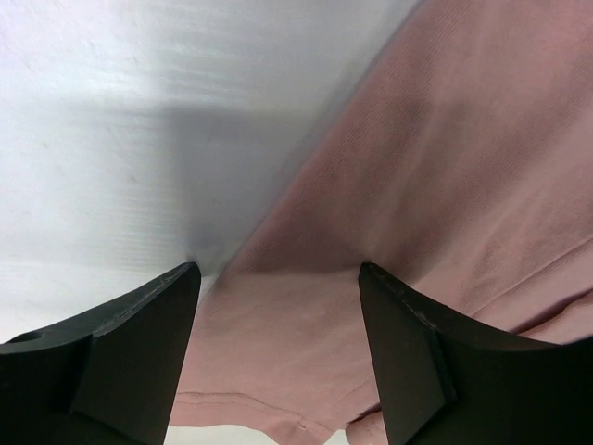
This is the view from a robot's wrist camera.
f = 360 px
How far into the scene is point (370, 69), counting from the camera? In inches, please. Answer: 4.0 inches
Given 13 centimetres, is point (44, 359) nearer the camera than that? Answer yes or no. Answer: Yes
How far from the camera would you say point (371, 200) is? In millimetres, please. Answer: 127 millimetres
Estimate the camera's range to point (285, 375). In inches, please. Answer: 7.5 inches
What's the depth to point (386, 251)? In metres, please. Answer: 0.141 metres
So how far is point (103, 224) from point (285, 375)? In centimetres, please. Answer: 11.8 centimetres
